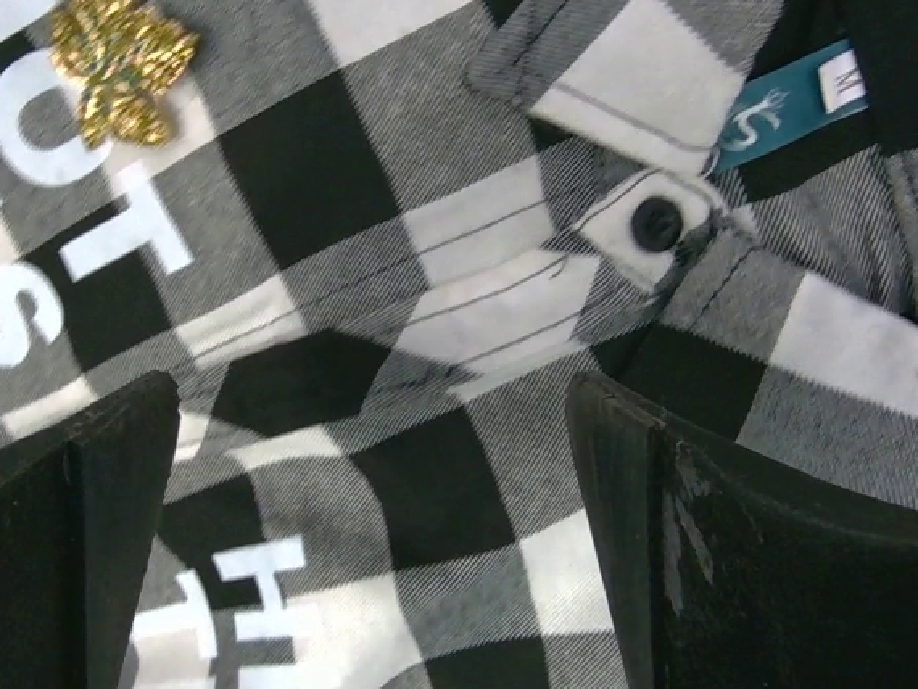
Query: I'm trying to figure out which is smaller in real life, the black button or the teal neck label. Which is it?
Result: the black button
Query: Horizontally speaking, does the teal neck label need to move left or right to be in the middle of the image?
Result: left
Query: Against the gold brooch, is the teal neck label positioned right or left in this shot?
Result: right
